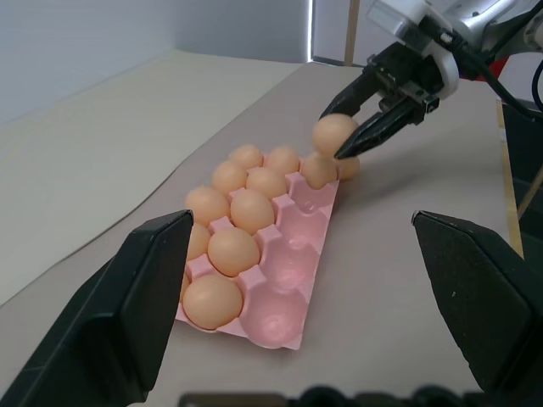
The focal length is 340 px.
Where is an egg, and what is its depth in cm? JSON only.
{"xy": [212, 298], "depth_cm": 23.0}
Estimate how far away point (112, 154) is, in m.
0.47
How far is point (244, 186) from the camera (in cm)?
34.0
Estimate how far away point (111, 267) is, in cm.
6.7
